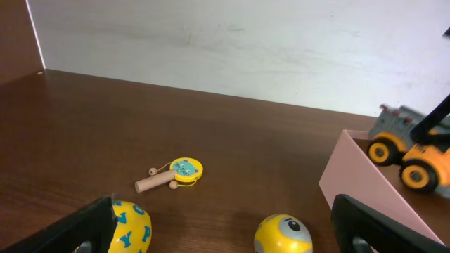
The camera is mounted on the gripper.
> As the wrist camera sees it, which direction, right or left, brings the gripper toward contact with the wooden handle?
left
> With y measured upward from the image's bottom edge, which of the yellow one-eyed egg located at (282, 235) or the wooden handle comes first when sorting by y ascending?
the yellow one-eyed egg
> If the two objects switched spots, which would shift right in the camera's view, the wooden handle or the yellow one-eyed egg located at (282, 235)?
the wooden handle
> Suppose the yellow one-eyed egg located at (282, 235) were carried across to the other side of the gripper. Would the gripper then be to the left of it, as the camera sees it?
no
